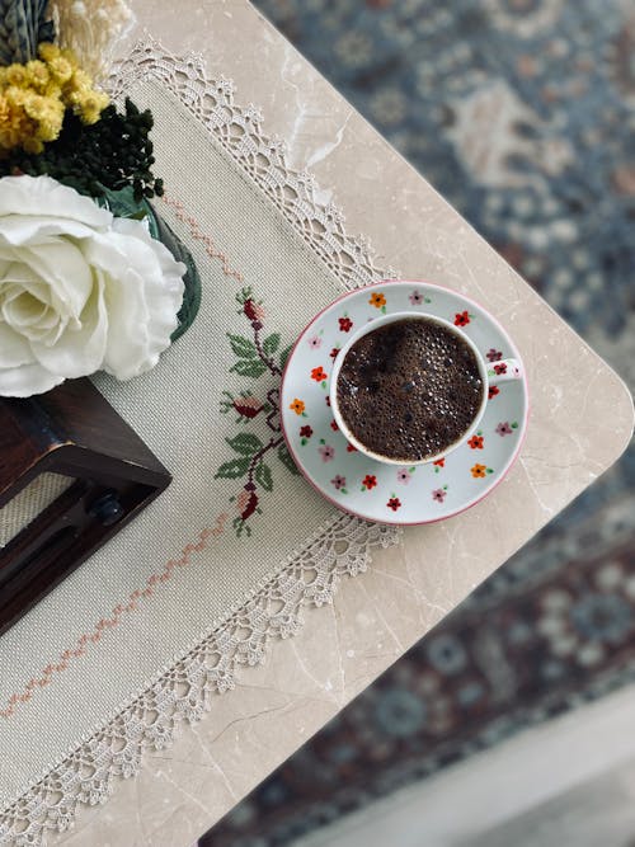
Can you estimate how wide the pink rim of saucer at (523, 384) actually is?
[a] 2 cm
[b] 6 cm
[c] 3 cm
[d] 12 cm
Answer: [d] 12 cm
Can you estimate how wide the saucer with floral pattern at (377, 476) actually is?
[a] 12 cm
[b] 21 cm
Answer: [a] 12 cm
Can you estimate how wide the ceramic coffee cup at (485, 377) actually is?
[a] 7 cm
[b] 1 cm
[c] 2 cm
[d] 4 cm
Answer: [a] 7 cm
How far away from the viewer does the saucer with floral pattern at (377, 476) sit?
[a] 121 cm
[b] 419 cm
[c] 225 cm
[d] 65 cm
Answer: [d] 65 cm
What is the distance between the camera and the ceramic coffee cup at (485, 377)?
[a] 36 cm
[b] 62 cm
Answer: [b] 62 cm
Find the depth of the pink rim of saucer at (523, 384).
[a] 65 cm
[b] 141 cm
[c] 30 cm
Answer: [a] 65 cm
